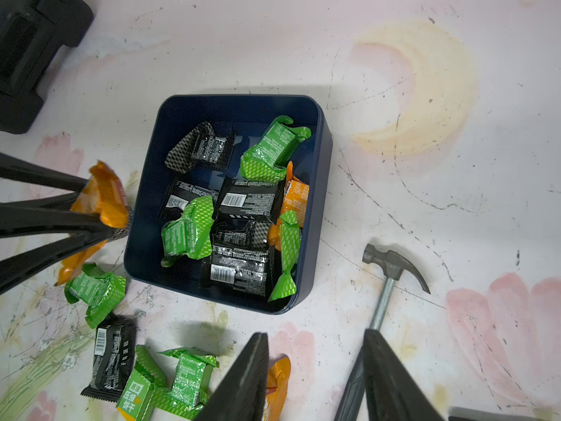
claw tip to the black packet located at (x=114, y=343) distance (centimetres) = 31
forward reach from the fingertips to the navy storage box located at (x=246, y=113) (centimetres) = 23
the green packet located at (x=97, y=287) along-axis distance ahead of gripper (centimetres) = 16
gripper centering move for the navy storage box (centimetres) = left: 8 and up: 6
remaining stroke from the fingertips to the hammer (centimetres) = 12
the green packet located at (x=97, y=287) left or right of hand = left
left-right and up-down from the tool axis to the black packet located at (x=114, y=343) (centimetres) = left: 23 and down: 16
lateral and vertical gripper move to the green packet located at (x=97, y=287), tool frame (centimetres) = left: 27 and down: 12
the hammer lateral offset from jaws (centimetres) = right: 7
